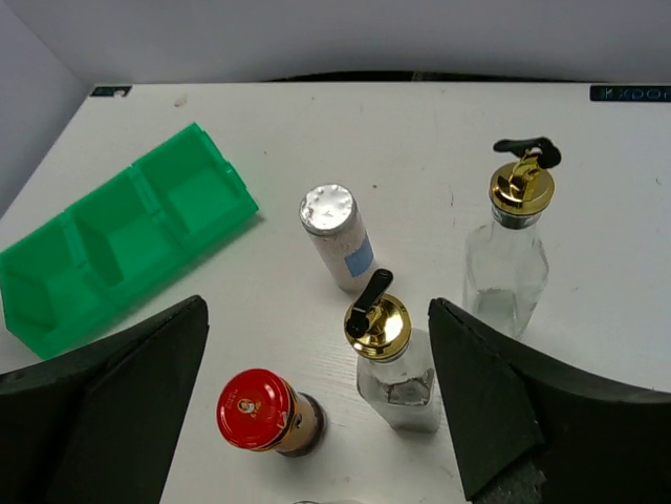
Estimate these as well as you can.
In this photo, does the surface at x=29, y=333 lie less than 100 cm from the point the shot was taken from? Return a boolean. True
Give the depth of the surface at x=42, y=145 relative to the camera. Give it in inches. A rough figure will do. 34 in
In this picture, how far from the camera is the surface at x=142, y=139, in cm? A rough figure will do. 78 cm
